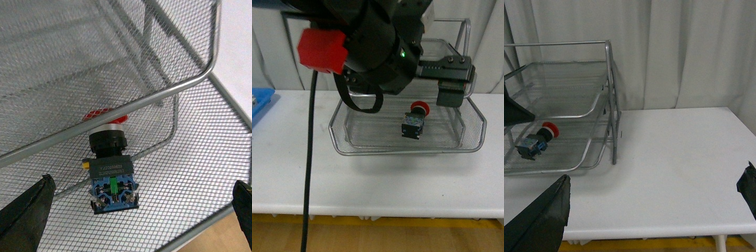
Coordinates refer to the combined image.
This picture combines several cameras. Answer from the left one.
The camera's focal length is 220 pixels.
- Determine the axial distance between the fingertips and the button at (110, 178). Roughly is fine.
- Approx. 0.05 m.
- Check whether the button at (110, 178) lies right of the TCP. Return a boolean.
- False
